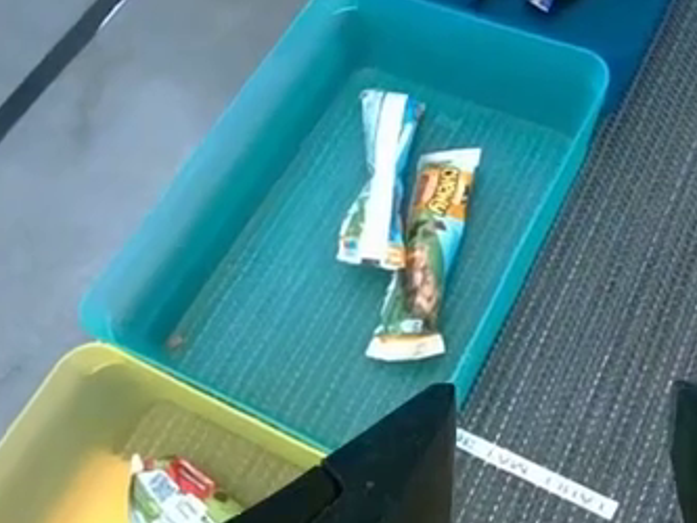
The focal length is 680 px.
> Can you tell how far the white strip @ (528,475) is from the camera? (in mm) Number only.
331
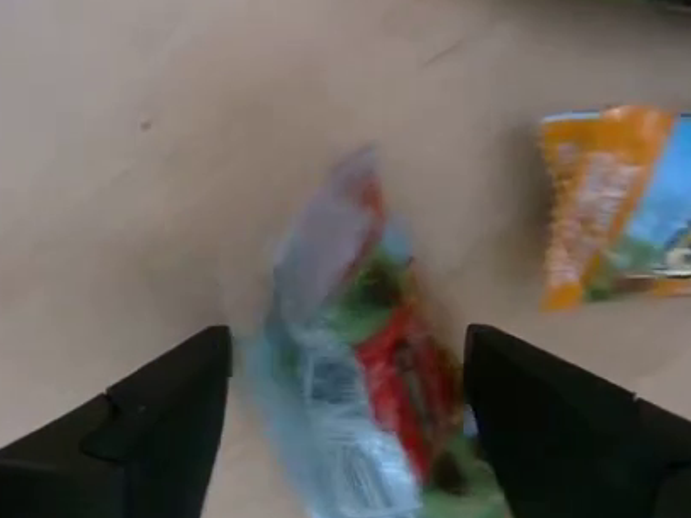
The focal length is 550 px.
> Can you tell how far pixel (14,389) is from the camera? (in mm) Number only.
104
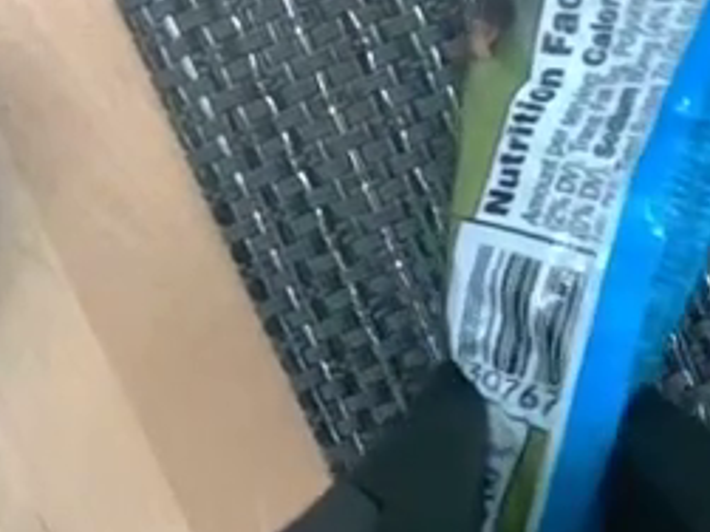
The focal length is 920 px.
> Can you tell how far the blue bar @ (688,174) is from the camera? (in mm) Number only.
84
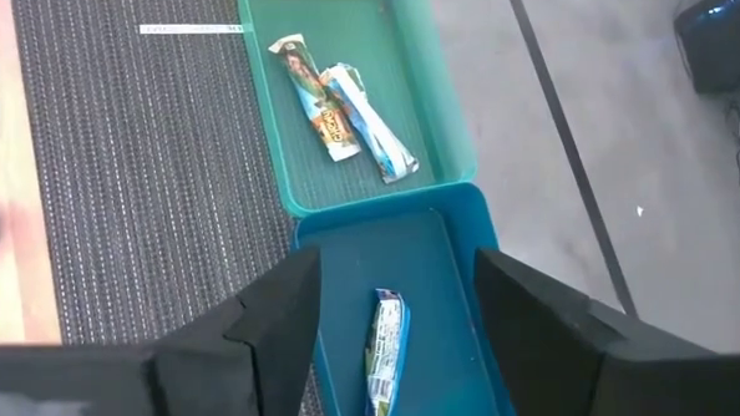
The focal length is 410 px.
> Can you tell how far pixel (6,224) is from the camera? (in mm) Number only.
298
